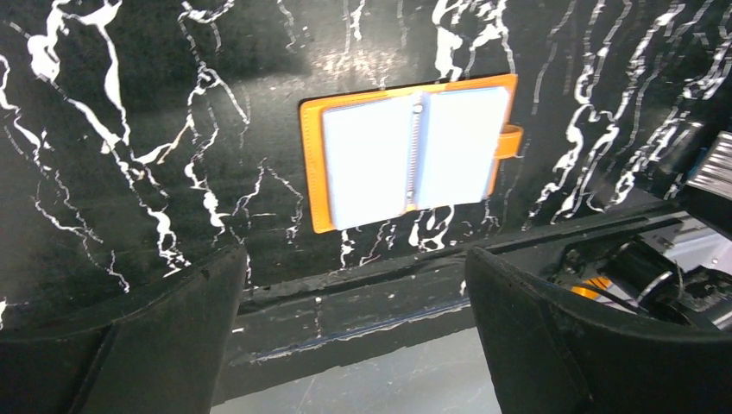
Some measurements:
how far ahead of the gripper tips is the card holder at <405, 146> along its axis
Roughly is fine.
approx. 12 cm
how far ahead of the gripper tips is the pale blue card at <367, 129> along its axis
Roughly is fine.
approx. 12 cm
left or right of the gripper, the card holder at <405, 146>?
right
